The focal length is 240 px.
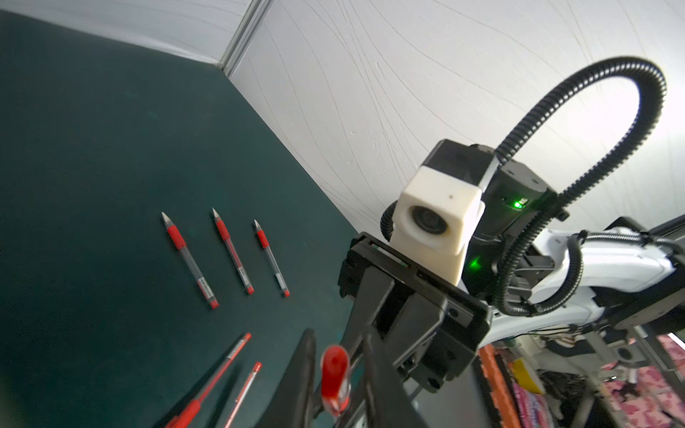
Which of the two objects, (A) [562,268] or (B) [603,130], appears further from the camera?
(B) [603,130]

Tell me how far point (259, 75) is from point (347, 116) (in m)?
0.29

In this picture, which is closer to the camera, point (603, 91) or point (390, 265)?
point (390, 265)

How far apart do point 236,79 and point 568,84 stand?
81.1 cm

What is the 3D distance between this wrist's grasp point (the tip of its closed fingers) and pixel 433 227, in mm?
72

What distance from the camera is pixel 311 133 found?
70.7cm

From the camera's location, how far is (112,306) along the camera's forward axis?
0.23m

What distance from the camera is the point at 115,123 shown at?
34.7cm

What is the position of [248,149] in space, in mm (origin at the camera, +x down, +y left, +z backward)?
(-120, 205, -544)

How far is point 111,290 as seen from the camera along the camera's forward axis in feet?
0.78

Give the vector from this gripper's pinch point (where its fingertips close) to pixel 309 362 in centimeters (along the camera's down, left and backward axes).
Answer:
(-0.5, 0.9, 2.0)

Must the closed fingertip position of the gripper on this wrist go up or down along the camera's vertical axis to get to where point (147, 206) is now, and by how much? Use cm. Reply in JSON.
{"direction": "up", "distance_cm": 5.0}

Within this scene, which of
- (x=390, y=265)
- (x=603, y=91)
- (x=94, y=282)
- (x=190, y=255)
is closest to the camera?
(x=390, y=265)

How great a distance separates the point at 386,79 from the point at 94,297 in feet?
2.12

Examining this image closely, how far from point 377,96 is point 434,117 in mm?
152

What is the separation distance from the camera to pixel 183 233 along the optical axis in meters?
0.32

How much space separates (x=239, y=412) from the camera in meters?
0.25

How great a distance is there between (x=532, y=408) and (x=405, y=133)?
69.5cm

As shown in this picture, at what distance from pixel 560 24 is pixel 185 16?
0.79 metres

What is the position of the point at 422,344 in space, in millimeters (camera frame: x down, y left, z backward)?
(76, -49, -141)

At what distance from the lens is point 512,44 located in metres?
0.51

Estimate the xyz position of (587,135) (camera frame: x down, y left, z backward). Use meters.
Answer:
(-0.142, -0.534, -0.513)

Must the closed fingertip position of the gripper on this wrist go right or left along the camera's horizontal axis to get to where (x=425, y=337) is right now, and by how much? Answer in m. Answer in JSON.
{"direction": "right", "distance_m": 0.051}

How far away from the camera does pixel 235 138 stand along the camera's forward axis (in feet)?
1.75

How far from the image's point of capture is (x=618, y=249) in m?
0.30

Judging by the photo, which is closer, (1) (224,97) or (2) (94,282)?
(2) (94,282)

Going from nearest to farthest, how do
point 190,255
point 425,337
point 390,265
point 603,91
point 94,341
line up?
point 425,337 < point 390,265 < point 94,341 < point 190,255 < point 603,91
